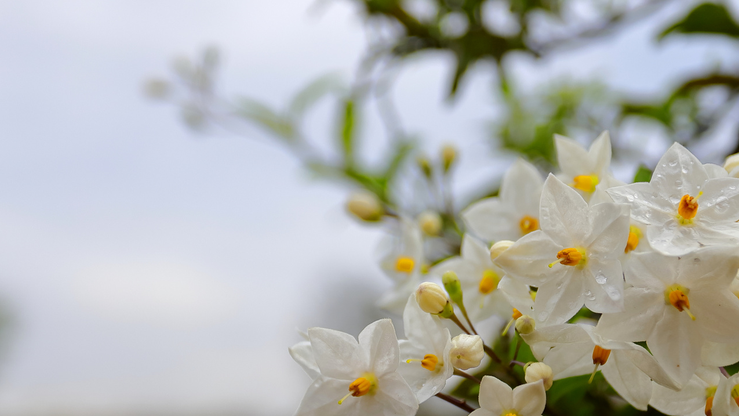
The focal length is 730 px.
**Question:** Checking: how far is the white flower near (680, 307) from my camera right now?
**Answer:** 11.5 cm

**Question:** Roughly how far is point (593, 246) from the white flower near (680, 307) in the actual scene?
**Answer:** 1.7 cm

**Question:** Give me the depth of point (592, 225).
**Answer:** 12.3 cm

